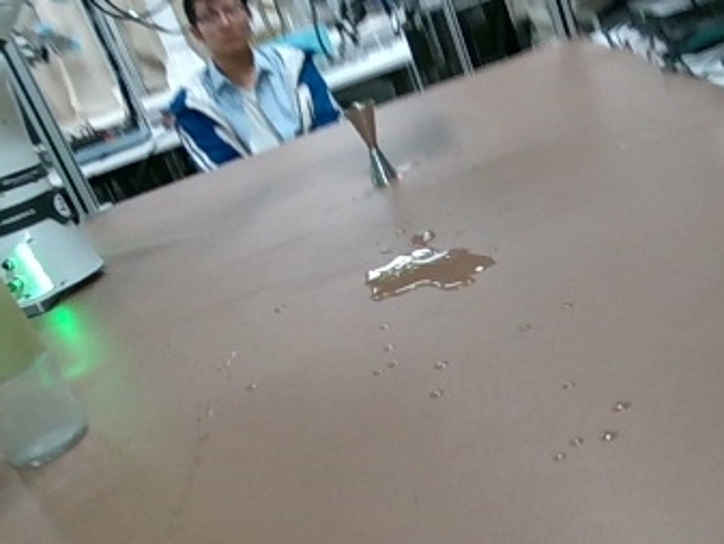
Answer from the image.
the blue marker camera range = No blue marker in this image.
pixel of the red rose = Not in frame.
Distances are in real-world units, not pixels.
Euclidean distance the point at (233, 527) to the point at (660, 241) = 413 millimetres.
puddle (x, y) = (428, 267)
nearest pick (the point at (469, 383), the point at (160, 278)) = The point at (469, 383).
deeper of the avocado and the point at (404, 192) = No avocado in view.
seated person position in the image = (245, 74)
